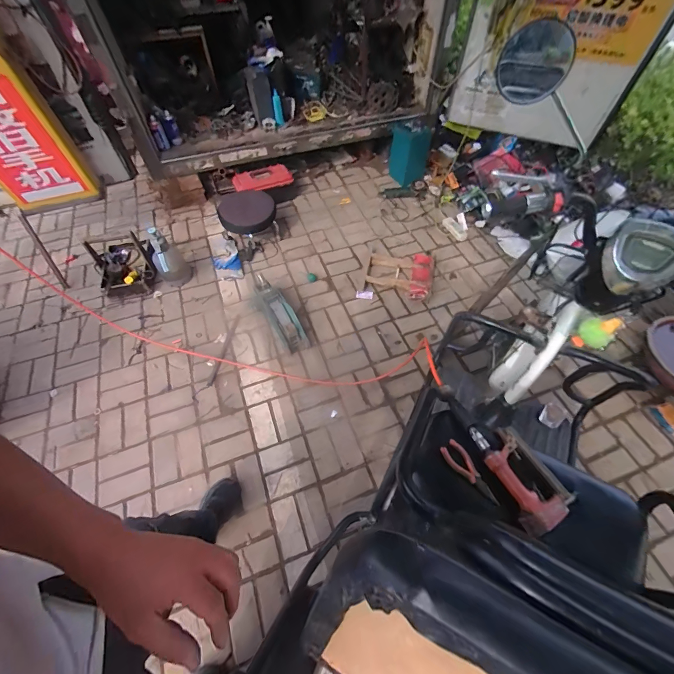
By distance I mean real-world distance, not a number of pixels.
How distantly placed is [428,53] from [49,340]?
2.620 metres

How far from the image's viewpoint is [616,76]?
5.271 ft

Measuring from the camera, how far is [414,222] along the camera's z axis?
2.032 m

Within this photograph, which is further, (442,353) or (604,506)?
(442,353)

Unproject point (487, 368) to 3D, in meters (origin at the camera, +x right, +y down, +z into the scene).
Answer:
(0.674, 0.141, 1.486)

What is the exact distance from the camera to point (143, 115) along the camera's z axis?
76.42 inches

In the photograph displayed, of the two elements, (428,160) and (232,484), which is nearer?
(232,484)

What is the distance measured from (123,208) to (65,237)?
40.2cm

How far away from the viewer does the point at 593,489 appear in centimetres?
73.3

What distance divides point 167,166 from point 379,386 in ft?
5.901

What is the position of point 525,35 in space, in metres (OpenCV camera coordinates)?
(0.518, -0.830, 0.914)

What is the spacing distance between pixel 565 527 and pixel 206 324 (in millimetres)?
1560

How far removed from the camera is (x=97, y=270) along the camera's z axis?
1754 millimetres

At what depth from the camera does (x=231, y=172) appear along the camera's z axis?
210.0 cm

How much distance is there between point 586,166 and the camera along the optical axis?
1.964 metres

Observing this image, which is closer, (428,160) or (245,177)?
(245,177)

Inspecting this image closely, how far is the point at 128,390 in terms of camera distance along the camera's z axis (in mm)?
1470

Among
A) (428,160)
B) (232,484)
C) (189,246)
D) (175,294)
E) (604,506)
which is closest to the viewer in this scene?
(604,506)

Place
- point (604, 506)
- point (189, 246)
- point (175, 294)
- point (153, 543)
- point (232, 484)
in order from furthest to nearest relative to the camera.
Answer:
point (189, 246) > point (175, 294) > point (232, 484) > point (604, 506) > point (153, 543)

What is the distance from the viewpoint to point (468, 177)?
2.228 m

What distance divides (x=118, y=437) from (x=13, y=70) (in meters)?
1.424

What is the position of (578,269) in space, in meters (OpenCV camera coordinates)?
(0.652, -0.183, 0.895)

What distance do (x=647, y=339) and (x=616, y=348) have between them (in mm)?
116
